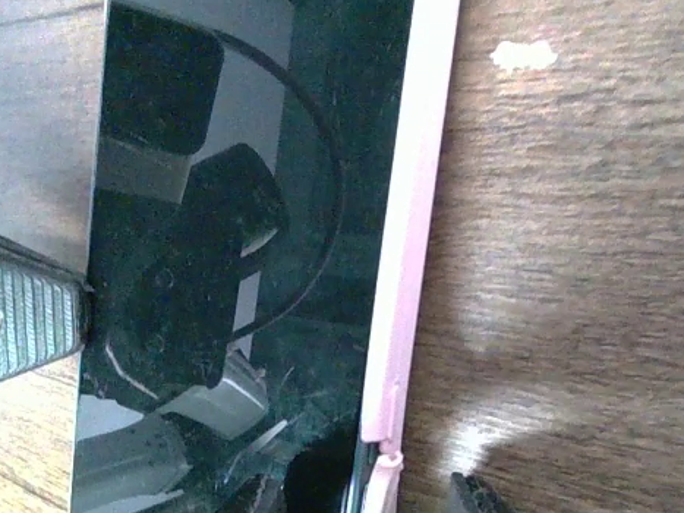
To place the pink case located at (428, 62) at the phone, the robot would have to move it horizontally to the left in the image.
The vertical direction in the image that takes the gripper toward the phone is up.
